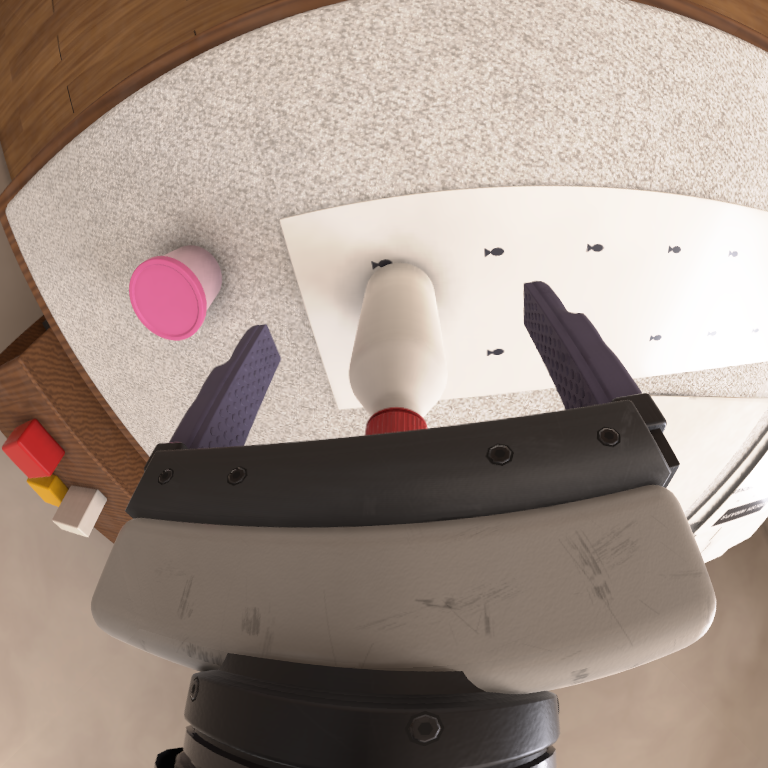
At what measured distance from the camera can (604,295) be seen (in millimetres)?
355

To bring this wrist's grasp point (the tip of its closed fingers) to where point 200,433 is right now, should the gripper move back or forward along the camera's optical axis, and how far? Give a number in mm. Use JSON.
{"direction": "back", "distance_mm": 49}

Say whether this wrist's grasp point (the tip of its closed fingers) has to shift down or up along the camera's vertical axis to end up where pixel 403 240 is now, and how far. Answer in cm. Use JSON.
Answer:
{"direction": "up", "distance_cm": 11.5}

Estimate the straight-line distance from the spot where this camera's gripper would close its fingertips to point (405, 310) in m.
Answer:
0.121

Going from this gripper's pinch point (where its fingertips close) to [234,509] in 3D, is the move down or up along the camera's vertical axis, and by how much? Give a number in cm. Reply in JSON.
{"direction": "down", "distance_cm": 5.0}

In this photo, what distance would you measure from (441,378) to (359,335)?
0.229 ft

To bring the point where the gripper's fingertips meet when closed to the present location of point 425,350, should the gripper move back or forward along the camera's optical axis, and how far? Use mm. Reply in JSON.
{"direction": "forward", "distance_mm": 87}

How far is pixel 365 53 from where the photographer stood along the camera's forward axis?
0.222 meters

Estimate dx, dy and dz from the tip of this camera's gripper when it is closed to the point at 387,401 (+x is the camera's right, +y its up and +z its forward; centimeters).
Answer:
(-0.2, -3.7, 6.9)

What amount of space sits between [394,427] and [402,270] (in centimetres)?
18.8

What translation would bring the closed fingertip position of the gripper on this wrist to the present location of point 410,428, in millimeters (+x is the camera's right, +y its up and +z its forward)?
(11, -51, 49)

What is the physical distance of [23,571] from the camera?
2.521 ft

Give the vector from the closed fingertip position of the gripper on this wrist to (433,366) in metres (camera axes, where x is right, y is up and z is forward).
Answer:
(0.029, -0.015, 0.088)

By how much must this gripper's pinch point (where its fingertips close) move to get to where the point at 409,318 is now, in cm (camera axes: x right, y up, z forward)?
(1.4, 2.1, 10.8)

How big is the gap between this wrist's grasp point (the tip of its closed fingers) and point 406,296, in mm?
144

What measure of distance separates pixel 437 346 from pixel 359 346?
0.055 m

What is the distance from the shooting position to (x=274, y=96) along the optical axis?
0.248 m

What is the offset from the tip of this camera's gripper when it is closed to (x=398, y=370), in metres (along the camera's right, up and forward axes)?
(0.005, -0.018, 0.078)

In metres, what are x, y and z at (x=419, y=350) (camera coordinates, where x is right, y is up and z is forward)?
(0.023, 0.022, 0.235)

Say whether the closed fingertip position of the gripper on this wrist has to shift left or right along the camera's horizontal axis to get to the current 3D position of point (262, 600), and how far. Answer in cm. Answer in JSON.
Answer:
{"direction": "left", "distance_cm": 2.2}
